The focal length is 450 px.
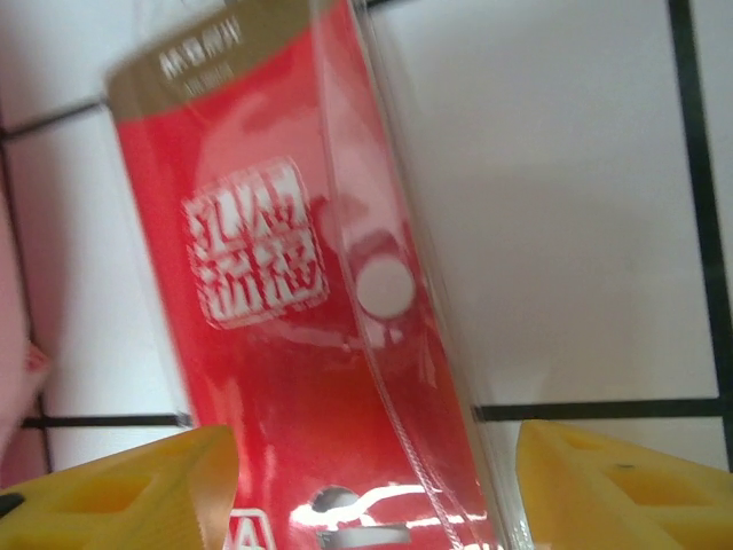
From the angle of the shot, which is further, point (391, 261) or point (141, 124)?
point (141, 124)

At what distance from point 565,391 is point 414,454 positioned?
3.7 cm

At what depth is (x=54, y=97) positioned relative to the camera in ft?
0.479

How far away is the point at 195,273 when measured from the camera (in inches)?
4.77

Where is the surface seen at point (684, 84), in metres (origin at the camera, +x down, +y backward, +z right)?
(-0.038, -0.088, 0.063)

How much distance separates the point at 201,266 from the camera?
0.120 meters

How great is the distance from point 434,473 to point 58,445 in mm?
134

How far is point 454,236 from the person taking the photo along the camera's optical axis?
0.345 ft

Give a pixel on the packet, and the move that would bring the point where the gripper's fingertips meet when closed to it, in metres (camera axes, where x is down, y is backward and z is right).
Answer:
(286, 344), offset (-0.018, -0.020, -0.022)

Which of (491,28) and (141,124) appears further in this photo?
(141,124)

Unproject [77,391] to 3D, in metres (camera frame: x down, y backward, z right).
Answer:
(0.037, -0.151, -0.097)

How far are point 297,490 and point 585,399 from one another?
2.86 inches

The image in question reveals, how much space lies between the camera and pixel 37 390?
0.513 ft

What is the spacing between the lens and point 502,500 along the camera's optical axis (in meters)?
0.105

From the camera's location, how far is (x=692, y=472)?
6.7 cm

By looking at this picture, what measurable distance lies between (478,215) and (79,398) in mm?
142

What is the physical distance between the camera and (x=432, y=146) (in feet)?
0.346

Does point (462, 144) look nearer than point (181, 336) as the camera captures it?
Yes
